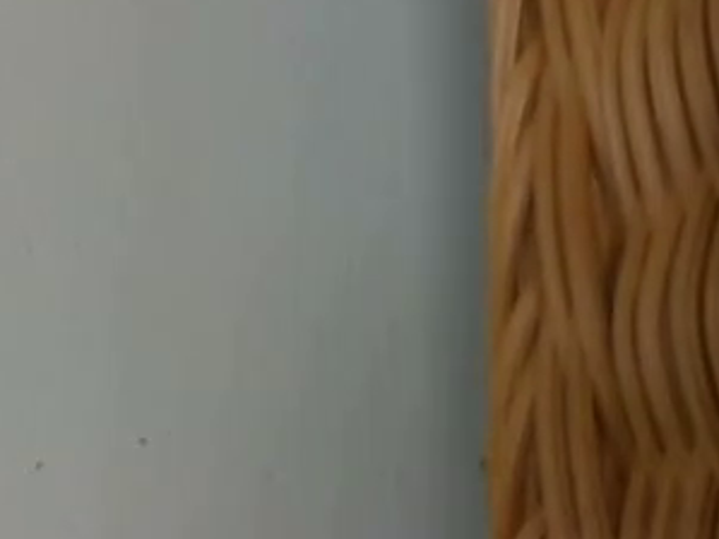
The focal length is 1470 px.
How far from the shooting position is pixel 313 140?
23.6cm

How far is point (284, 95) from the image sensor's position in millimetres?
233

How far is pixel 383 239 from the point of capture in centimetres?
24.6

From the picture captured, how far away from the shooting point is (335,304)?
233mm

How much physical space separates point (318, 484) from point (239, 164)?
5.0 centimetres

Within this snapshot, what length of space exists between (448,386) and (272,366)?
0.144 ft

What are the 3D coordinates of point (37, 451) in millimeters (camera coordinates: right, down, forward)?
(-41, 23, 183)

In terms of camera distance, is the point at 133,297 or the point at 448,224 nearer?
the point at 133,297

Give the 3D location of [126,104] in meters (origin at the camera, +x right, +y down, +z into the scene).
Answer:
(-0.032, -0.023, 0.206)

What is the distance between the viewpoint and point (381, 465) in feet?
0.772

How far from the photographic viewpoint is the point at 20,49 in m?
0.193

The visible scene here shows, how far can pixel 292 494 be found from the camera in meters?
0.218

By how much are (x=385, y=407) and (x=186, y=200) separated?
0.051m

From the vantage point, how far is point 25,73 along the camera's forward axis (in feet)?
0.633

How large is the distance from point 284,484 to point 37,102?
0.067 meters

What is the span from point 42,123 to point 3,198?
0.013 metres

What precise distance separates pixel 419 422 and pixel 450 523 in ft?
0.059

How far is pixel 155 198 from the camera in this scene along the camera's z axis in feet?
0.680

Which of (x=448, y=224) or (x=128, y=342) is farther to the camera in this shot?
(x=448, y=224)

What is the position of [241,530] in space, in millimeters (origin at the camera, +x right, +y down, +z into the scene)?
(-17, 37, 209)
